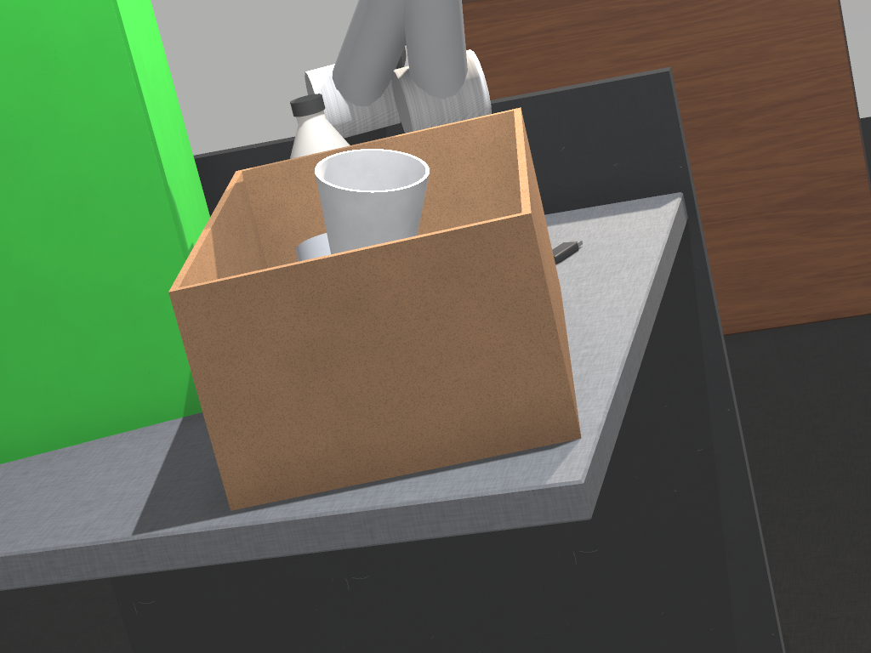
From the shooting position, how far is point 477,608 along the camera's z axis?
215.4cm

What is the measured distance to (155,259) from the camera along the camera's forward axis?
5.152ft

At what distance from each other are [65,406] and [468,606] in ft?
2.319

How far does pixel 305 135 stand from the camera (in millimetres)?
1713

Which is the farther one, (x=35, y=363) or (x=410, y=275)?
(x=35, y=363)

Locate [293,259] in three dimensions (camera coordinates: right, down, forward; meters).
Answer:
(-0.128, -0.060, 1.705)

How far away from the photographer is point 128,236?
1563 millimetres

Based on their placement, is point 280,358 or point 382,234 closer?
point 280,358

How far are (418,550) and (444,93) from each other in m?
0.595

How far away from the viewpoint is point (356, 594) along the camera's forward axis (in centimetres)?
218.2

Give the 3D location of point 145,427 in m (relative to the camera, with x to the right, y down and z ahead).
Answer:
(-0.247, 0.086, 1.608)

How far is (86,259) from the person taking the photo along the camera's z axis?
5.130 feet

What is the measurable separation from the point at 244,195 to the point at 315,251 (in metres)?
0.114

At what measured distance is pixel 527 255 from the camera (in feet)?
4.304

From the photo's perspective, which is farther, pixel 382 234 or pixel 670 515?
pixel 670 515

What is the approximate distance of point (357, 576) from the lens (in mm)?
2174

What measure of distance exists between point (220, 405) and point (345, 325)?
4.30 inches

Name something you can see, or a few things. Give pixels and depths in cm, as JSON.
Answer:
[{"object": "cup", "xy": [370, 208], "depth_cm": 146.6}]
